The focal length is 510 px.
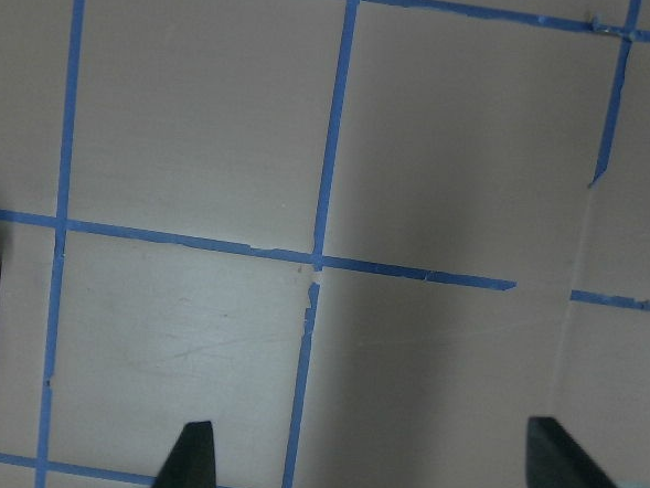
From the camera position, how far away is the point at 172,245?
0.48 m

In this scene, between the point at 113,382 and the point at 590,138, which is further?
the point at 113,382

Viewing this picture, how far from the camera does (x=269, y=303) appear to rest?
47.9cm

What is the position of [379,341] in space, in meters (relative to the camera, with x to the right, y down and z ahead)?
(0.051, 0.092, 0.481)

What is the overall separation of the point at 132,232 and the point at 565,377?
427 millimetres

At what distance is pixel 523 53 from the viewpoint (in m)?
0.45

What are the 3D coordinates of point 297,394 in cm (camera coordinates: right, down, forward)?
(-2.6, 14.4, 48.8)

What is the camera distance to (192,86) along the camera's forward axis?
46.0cm

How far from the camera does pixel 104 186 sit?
0.47 metres

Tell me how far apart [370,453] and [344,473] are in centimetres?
3.2

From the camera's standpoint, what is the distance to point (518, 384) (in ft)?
1.58

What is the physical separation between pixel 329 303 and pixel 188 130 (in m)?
0.20

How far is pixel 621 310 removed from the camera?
473mm

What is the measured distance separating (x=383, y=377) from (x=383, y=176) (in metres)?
0.19

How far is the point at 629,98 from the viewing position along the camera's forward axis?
0.45m

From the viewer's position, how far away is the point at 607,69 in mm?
451

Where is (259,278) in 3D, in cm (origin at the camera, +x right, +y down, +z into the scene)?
(-6.1, 3.2, 47.7)

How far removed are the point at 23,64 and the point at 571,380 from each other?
1.907 ft

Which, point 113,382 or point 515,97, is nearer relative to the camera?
point 515,97

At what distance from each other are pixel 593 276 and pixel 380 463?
0.875 ft
